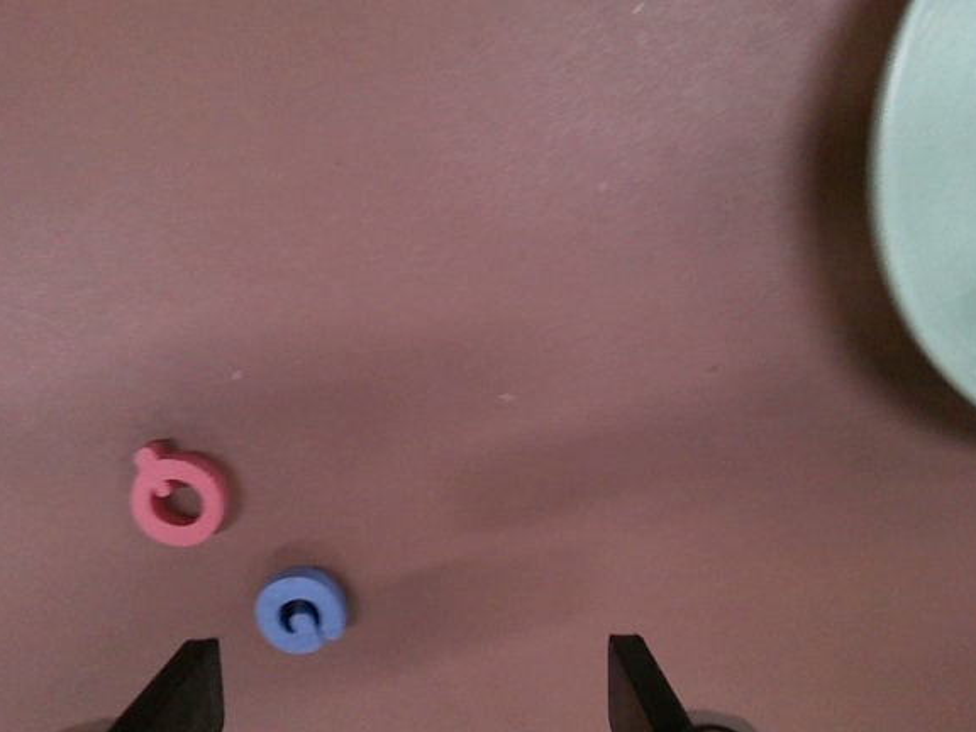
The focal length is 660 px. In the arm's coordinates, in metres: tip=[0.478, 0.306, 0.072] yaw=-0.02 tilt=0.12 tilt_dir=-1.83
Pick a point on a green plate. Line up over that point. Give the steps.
Green plate: at (934, 139)
Where the gripper would land: (431, 525)
Error right in the image ≈ 0.156 m
Error up in the image ≈ 0.128 m
Image right, in the arm's axes = (cos(yaw), sin(yaw)) = (cos(-0.02), sin(-0.02)) = (1.000, -0.020)
Image up, in the arm's axes = (-sin(yaw), cos(yaw)) = (0.020, 1.000)
Move = error right · image right + error up · image up = 0.156 · (1.000, -0.020) + 0.128 · (0.020, 1.000) = (0.159, 0.125) m
New position = tip + move = (0.478, 0.306) + (0.159, 0.125) = (0.637, 0.431) m
Length of the move = √(0.159² + 0.125²) = 0.202 m
Already lined up (within 0.02 m)? 0.202 ≥ 0.02, so no
